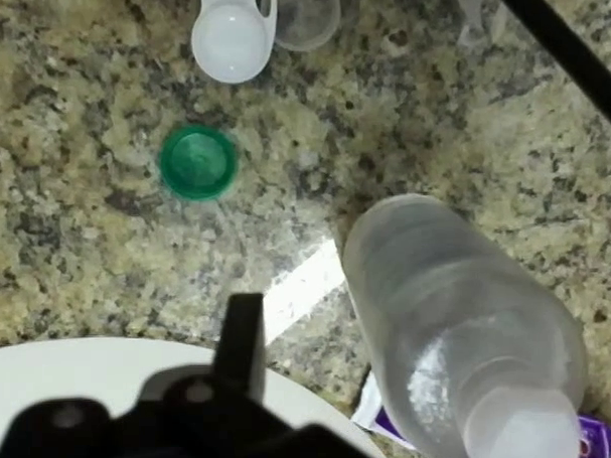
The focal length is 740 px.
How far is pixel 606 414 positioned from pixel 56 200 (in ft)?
0.855

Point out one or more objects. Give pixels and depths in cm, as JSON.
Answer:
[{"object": "purple packet", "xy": [599, 445], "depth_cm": 30.5}]

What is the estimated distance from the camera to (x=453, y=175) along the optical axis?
30.7 centimetres

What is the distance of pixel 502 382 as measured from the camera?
167 mm

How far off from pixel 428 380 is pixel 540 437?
1.34 inches

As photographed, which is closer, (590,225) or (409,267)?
(409,267)

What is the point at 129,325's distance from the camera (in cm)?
32.0

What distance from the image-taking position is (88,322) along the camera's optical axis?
1.048ft

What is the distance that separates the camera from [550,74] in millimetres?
298

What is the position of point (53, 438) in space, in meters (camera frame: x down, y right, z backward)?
(0.029, -0.034, -0.102)

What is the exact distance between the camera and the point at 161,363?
1.062 feet

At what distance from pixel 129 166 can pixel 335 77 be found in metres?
0.092

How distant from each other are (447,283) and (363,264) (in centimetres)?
6.5

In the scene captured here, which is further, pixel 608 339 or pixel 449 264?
pixel 608 339

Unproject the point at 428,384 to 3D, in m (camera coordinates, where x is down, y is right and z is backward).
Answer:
(0.039, 0.031, -0.186)

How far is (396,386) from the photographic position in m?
0.193

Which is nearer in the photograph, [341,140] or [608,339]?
[341,140]

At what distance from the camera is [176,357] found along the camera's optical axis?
0.323m
